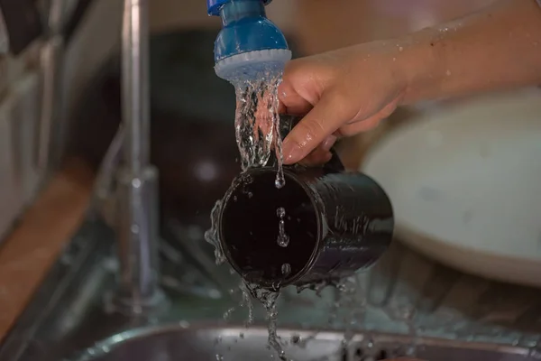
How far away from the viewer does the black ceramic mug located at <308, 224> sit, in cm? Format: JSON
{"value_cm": 74.4}
